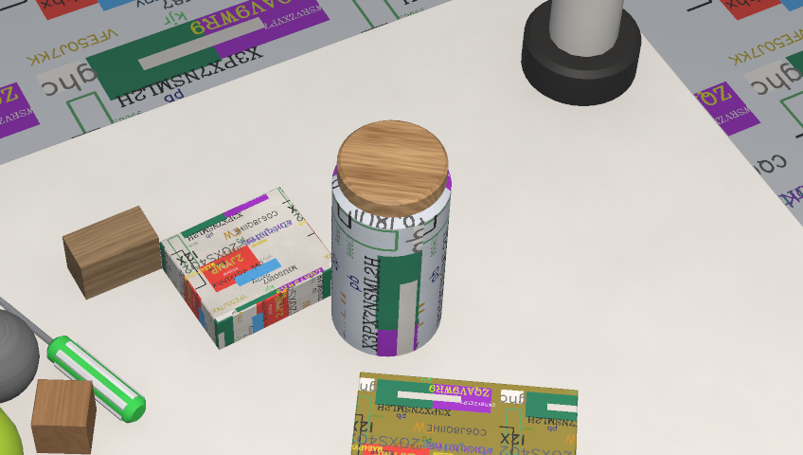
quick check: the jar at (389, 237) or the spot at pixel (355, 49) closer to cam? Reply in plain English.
The nearer one is the jar at (389, 237).
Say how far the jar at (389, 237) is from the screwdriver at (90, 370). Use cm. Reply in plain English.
That's roughly 21cm.
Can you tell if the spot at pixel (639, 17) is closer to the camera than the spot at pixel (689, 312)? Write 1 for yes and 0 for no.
0
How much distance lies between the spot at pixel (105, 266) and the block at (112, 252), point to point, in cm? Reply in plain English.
About 1cm apart.
